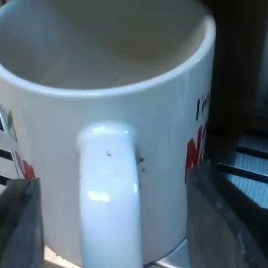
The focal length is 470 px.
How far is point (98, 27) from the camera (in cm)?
20.5
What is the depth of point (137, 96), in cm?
14.0
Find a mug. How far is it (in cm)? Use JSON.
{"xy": [157, 122], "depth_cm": 15.0}
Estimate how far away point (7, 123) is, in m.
0.17
